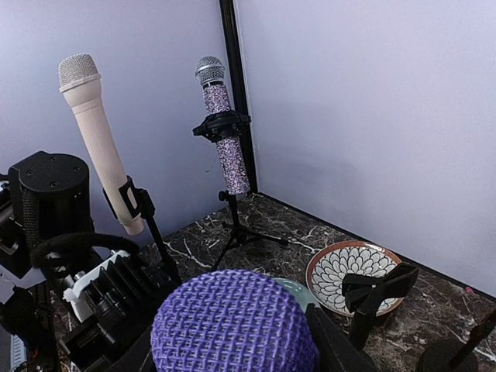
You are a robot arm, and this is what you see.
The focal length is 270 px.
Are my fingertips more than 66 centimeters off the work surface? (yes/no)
no
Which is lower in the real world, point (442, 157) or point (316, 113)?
point (442, 157)
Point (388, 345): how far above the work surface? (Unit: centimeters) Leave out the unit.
0.0
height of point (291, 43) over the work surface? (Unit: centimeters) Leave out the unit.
45.6
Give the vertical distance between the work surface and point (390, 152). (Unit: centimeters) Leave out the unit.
22.5
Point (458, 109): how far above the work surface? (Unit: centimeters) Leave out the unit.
33.7
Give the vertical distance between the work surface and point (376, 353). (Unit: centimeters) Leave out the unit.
0.0
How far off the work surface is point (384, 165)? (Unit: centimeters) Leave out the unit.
19.2
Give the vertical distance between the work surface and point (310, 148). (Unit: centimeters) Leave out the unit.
18.7
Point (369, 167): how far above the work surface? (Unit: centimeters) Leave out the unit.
17.7
